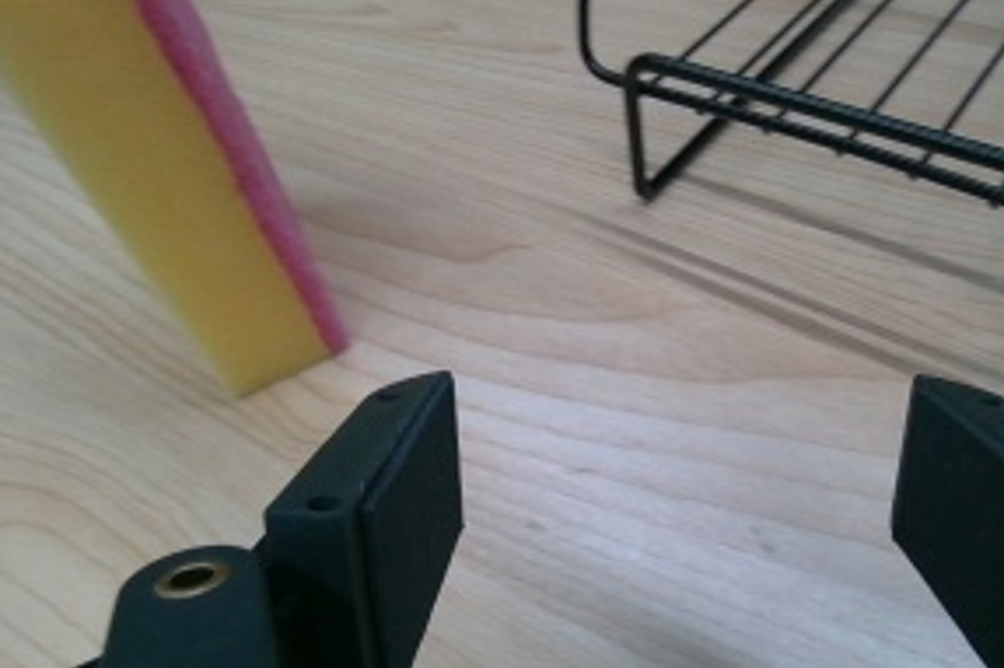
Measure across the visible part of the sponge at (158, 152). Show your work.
Real size ≈ 3.2 cm
Opposite edges: (94, 199), (236, 97)
Apparent size = √((236 − 94)² + (199 − 97)²) = 175 px
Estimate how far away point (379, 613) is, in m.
0.072
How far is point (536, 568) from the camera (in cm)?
15.2
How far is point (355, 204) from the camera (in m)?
0.228
